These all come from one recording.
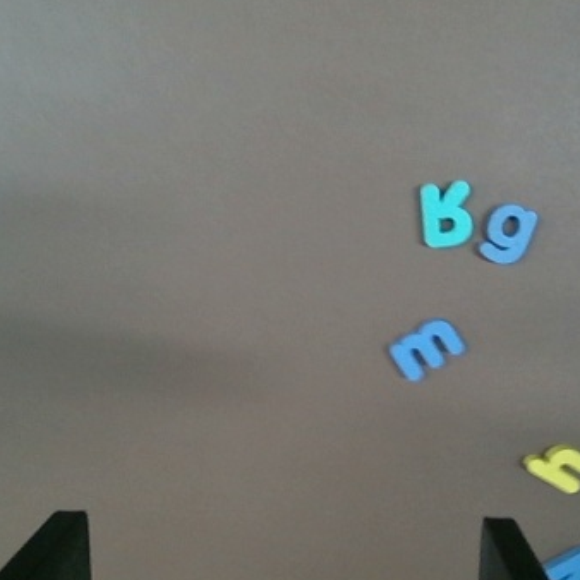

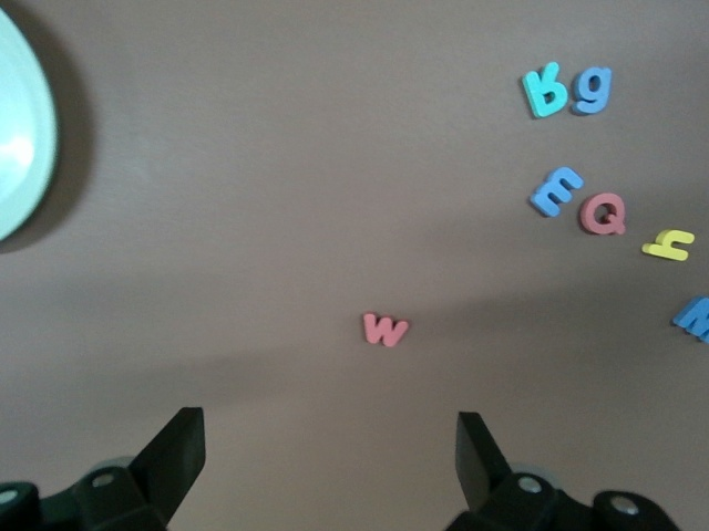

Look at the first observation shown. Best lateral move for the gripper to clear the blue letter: left.
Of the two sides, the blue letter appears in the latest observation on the right.
